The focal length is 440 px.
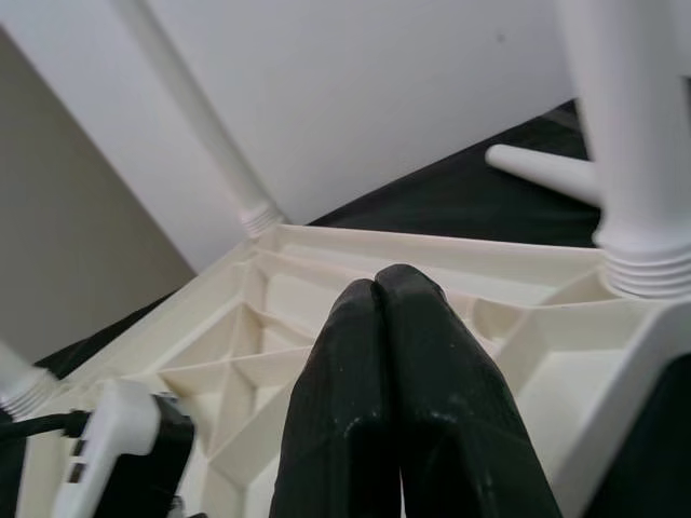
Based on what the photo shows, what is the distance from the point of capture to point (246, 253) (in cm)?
59.3

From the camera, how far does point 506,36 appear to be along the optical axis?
0.482 m

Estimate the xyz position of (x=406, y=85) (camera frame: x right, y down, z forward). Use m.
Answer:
(0.073, -0.203, 0.526)

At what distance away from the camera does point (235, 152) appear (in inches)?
22.44

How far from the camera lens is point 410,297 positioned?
2.98 inches

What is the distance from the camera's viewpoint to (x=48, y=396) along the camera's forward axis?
18.32 inches

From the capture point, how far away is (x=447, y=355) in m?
0.064

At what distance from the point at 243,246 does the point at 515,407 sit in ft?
1.822

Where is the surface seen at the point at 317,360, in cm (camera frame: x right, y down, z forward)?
(-0.4, 1.7, 6.8)

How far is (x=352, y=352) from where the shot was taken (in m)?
0.067

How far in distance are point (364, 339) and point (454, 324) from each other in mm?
15

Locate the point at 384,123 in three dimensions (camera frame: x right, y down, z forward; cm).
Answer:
(4.9, -16.3, 54.7)

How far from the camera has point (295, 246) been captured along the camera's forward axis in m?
0.583

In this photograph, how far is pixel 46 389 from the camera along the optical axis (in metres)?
0.472
